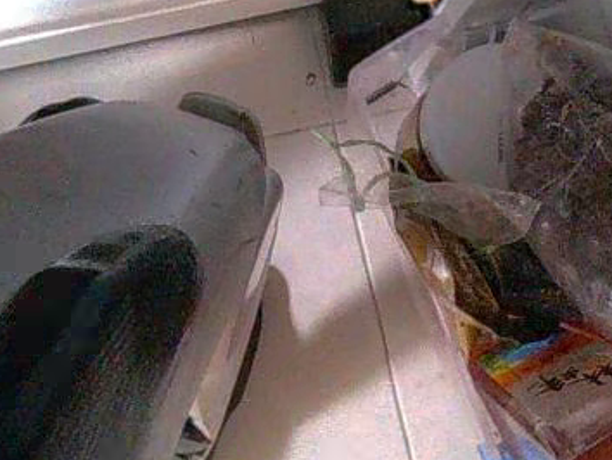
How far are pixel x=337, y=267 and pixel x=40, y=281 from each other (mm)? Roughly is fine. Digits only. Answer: 465
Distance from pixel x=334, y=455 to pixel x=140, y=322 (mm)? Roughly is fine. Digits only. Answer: 486
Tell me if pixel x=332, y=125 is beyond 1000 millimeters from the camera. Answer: no
